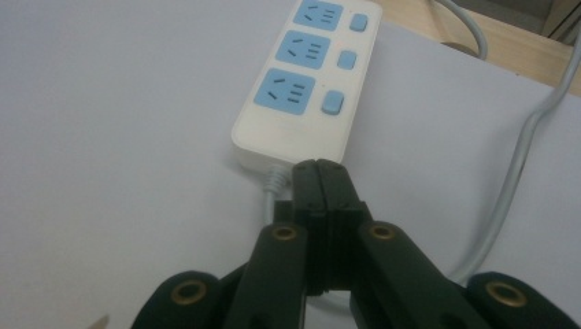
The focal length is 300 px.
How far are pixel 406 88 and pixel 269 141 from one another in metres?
0.131

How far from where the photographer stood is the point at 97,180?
0.199 meters

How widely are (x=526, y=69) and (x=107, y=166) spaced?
37.5cm

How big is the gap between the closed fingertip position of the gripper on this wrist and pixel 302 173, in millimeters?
6

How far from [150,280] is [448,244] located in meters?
0.179

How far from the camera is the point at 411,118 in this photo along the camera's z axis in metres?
0.227

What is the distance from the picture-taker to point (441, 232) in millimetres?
186

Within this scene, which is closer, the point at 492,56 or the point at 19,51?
the point at 19,51

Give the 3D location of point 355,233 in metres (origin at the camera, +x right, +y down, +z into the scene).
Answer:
(0.017, 0.018, 0.075)

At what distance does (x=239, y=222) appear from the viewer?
187 millimetres

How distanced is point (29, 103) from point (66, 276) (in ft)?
0.478

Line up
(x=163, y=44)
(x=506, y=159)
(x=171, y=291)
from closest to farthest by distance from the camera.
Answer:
(x=171, y=291) → (x=506, y=159) → (x=163, y=44)

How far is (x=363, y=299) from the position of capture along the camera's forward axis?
0.070 m

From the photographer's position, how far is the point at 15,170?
7.96 inches

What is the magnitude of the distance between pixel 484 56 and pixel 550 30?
4.658 ft

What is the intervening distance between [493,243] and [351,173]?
96 mm

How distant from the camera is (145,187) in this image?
197mm

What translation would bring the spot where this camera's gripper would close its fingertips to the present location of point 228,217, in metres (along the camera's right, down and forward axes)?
(-0.048, 0.027, 0.076)

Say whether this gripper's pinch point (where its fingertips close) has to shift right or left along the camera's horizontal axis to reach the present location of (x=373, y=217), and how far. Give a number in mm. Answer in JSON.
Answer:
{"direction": "right", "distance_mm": 44}

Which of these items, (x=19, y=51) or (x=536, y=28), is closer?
(x=19, y=51)

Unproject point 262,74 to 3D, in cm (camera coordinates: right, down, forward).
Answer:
(-1.9, -6.2, 20.7)

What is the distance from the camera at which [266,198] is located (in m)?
0.179

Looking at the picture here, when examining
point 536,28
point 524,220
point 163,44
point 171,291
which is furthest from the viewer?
point 536,28

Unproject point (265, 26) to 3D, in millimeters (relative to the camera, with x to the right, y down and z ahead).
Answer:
(-23, -127, 274)

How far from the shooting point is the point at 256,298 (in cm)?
5.3

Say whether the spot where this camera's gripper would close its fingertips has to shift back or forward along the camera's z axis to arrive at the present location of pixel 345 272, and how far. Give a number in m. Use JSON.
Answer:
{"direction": "back", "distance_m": 0.031}

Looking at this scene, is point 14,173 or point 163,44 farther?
point 163,44
